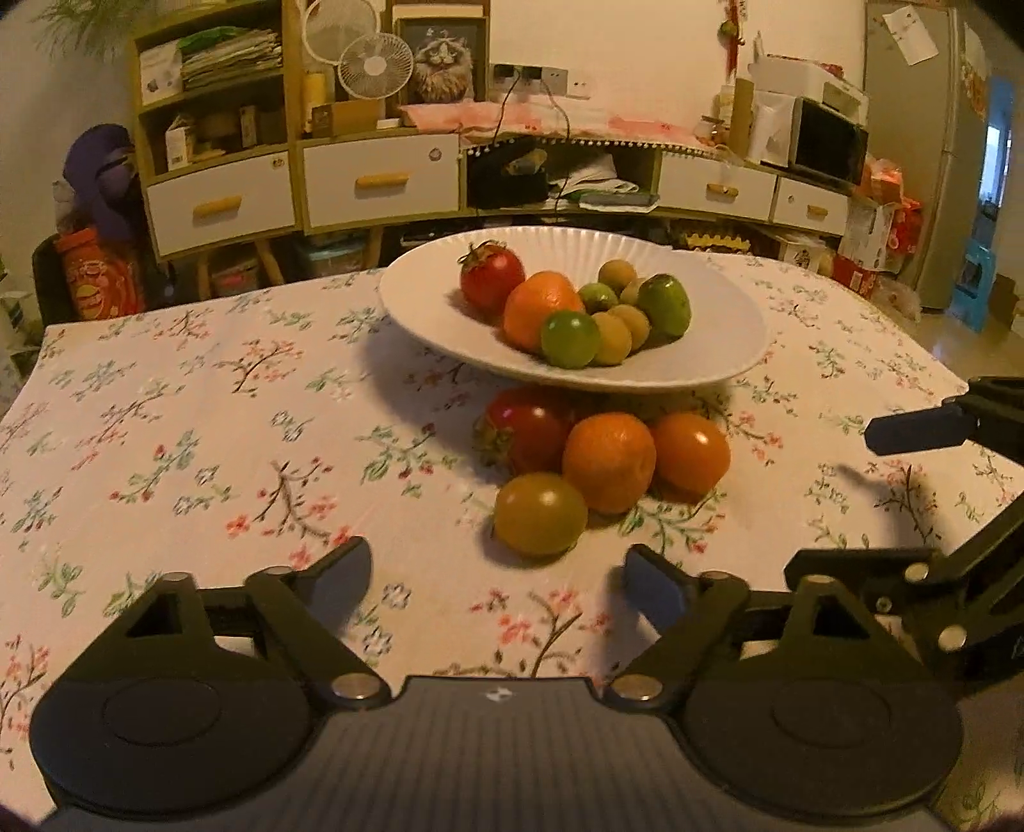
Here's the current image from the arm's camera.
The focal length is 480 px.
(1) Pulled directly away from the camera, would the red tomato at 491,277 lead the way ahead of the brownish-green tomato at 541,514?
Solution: Yes
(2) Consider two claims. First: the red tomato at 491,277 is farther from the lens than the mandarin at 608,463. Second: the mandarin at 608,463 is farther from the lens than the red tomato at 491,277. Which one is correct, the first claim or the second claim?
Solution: The first claim
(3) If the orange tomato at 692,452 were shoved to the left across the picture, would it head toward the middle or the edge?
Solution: The middle
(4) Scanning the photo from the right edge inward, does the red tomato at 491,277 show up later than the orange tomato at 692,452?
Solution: Yes
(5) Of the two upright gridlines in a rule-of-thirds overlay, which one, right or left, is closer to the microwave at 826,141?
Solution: Right
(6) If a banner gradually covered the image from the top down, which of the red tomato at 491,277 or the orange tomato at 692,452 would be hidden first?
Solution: The red tomato
